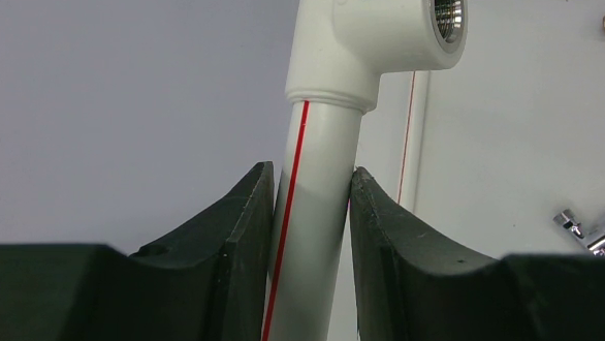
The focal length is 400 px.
Operator: How far must you still advance to be level with the white pipe @ x=418, y=109?
Robot: 0.290 m.
Operator: On which side, left or right, of the fingers is the white pipe @ x=418, y=109?
Robot: Right.
